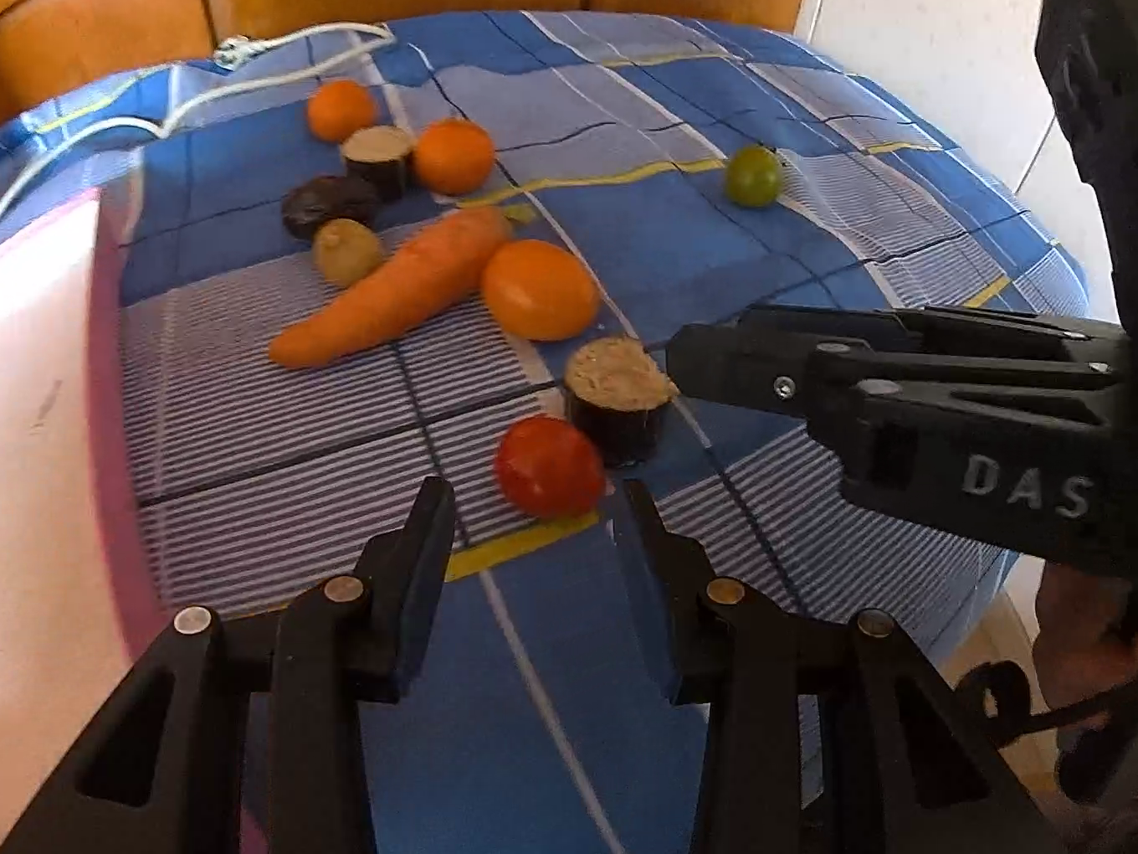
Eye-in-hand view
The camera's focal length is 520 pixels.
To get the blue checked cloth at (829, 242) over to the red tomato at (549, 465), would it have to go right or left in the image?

left

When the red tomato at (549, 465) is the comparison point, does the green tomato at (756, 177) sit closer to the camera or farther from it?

farther

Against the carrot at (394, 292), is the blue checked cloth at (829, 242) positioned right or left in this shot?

right

